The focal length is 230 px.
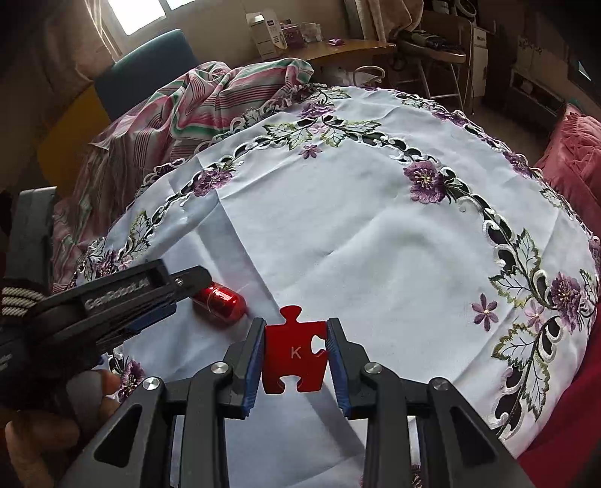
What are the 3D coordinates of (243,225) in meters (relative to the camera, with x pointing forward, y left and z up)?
(0.239, 0.055, 0.039)

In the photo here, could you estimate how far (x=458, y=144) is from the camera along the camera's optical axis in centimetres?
22.4

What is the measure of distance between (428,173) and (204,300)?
260 mm

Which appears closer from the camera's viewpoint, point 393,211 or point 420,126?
point 393,211

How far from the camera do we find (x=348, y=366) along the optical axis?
80 mm

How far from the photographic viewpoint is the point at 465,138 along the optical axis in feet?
0.744

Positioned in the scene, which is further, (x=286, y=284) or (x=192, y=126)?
(x=192, y=126)

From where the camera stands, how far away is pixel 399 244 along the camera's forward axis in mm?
185

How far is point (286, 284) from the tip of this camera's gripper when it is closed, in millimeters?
68

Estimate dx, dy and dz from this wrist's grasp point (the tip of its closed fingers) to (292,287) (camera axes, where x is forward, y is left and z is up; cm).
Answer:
(6.2, 0.3, 1.5)

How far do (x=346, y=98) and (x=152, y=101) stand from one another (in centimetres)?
42.7

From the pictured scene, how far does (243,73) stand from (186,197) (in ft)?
0.995

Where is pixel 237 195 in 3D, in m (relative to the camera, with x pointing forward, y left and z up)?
(0.267, 0.071, 0.082)

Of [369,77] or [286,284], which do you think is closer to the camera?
[286,284]

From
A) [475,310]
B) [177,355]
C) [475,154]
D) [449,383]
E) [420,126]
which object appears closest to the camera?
[449,383]

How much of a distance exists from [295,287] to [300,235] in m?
0.052

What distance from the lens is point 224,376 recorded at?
0.239 feet

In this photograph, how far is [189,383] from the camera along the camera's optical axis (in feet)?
0.234

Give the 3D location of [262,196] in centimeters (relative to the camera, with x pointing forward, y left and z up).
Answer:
(25.4, 3.7, 7.6)

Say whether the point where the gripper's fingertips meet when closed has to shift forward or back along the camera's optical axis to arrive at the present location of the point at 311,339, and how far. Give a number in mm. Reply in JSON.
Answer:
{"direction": "back", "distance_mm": 19}

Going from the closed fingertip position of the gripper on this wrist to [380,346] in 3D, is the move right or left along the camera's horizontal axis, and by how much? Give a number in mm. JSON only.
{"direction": "right", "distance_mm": 60}

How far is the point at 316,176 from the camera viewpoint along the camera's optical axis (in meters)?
0.249

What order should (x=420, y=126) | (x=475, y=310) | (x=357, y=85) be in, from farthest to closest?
(x=357, y=85) → (x=420, y=126) → (x=475, y=310)

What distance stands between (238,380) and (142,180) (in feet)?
1.600

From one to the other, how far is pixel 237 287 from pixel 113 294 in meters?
0.132

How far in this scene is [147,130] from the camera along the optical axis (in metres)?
0.352

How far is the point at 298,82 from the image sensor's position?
356mm
